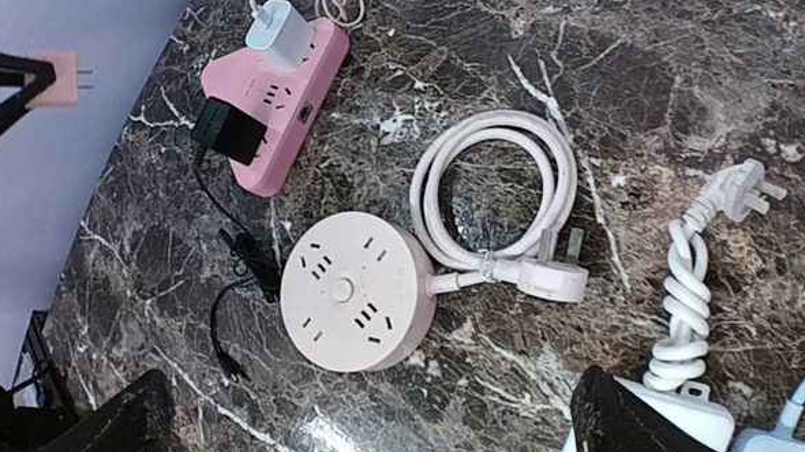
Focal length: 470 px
Query: If both were the same real size, which would look bigger in the photo: the plug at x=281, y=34 or the white power strip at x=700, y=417?
Result: the white power strip
Query: To tow the white power strip farther from the plug, which way should the robot drag it, right or left?
Result: right
Query: If you spun the picture half a turn, which of the plug or the white power strip would sit lower in the frame?
Result: the plug
Query: Would a robot that believes the plug is further right than the white power strip in this view be mistaken?
Result: yes
Query: Suppose you list the objects from nearest to farthest relative to the camera. Is the plug listed earlier than the white power strip?
Result: no
